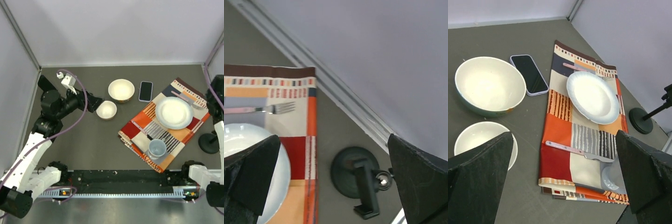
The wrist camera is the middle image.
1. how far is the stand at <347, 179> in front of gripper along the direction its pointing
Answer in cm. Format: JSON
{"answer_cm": 6.4}
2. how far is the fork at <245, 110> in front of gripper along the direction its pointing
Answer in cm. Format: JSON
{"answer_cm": 19.2}
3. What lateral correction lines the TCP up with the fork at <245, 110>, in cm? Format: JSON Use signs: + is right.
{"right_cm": -20.7}
